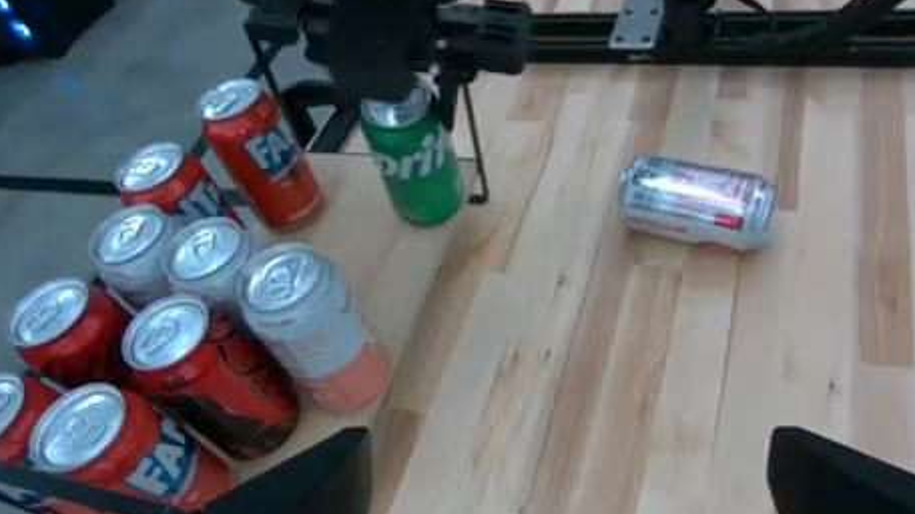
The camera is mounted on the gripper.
Prompt: How far sideways must you move the gripper to be aligned with the silver can at pixel (x=133, y=235)?
Options: left 27.2cm | right 27.2cm
Response: left 27.2cm

Prompt: Report the distance the green can at pixel (x=410, y=139) lies ahead of the fingertips along the gripper's heading.
Options: 42.9cm | 21.6cm
Response: 42.9cm

Prompt: What's the approach-axis offset to the silver can at pixel (x=133, y=235) from the fingertips?
Options: 34.4cm | 18.1cm
Response: 34.4cm

Prompt: Would you say the end effector should go up or down, in its camera view, to point directly at the green can at pixel (x=410, y=139)?
Options: up | down
Response: up

